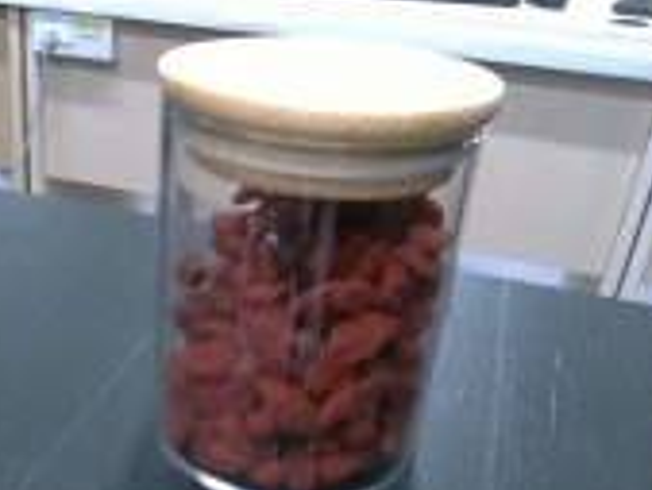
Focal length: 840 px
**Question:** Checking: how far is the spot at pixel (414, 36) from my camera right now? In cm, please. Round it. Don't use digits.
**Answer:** one hundred forty-five centimetres

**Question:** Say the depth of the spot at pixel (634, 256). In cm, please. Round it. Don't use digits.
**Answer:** one hundred sixty-one centimetres

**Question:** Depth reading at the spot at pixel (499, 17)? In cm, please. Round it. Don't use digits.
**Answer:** one hundred fifty-two centimetres

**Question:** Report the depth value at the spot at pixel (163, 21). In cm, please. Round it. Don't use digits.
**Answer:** one hundred fifty-three centimetres

